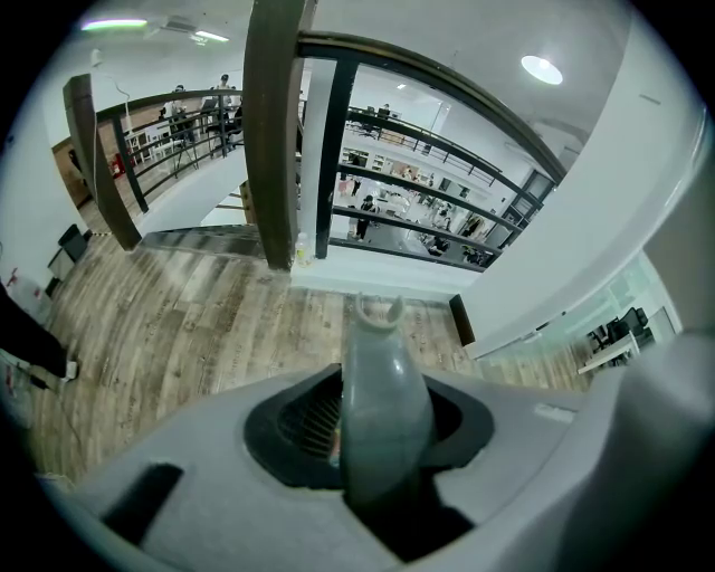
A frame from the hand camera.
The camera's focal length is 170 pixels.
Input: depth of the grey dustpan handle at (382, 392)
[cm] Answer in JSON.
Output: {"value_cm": 7.6}
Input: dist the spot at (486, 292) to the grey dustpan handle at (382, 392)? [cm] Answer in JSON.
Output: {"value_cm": 102.2}
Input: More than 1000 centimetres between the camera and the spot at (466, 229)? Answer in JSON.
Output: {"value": false}
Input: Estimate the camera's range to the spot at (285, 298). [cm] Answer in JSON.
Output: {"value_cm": 85.4}
